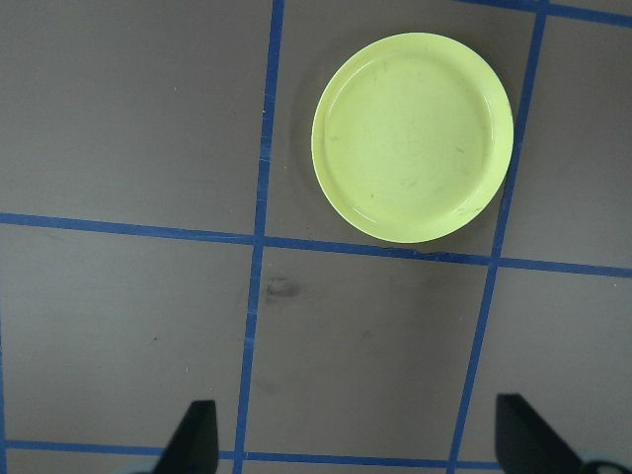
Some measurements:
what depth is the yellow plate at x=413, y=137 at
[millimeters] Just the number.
424
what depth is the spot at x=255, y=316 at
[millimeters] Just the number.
456
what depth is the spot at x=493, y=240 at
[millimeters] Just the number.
457
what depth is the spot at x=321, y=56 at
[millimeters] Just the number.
406
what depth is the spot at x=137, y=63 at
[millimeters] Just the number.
395
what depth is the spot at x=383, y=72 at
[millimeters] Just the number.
408
